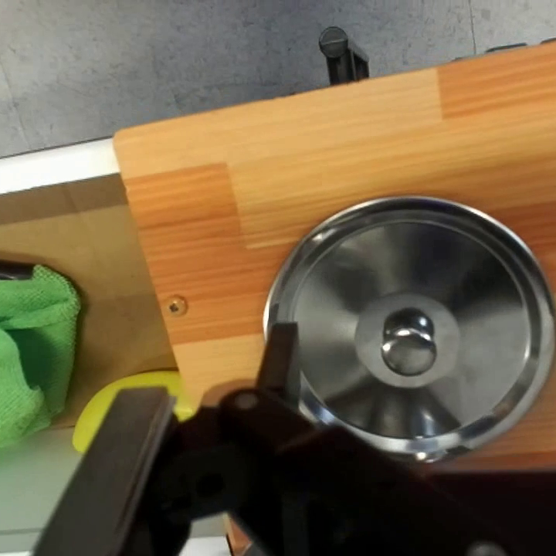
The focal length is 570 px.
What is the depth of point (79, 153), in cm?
20.1
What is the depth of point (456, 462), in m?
0.210
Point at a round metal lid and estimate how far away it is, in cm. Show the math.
Position in the image: (411, 292)
Endpoints: (284, 264), (544, 382)
Span in the image = sqrt((544 - 284)**2 + (382 - 264)**2) = 286 px
Actual span ~ 9.7 cm
Distance = focal length * actual span / span in the image = 570 * 9.7 / 286 = 19.3 cm
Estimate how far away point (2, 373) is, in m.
0.272
